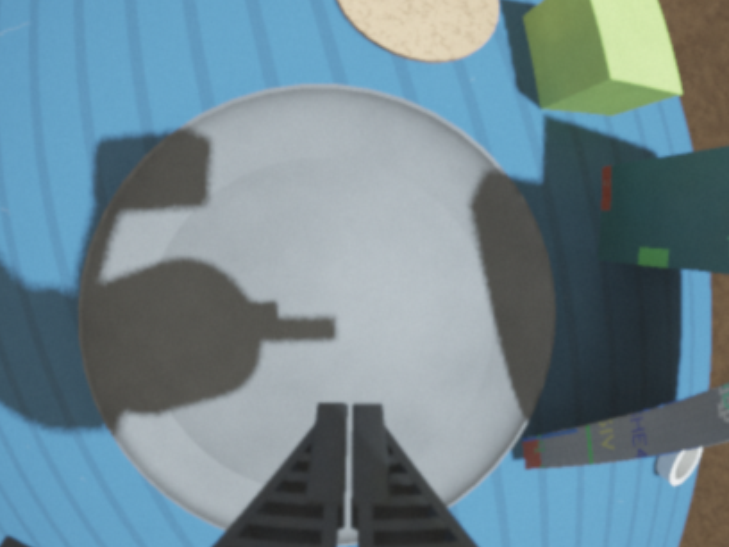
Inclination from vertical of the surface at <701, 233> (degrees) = 0
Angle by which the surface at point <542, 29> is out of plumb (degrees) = 0
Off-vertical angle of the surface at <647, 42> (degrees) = 90
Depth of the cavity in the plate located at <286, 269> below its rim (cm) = 1.2
